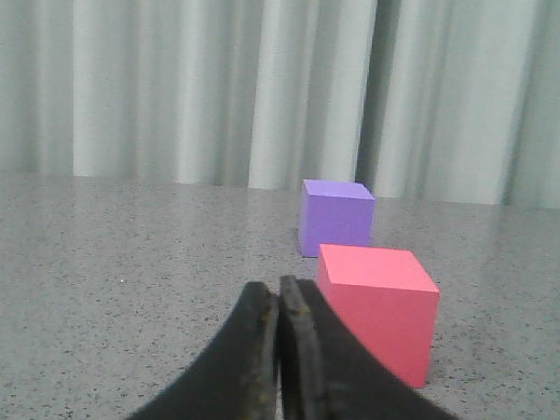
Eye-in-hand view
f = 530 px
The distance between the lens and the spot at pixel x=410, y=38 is 68 centimetres.
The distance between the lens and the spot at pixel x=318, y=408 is 8 centimetres.
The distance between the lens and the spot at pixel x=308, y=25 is 68 centimetres.
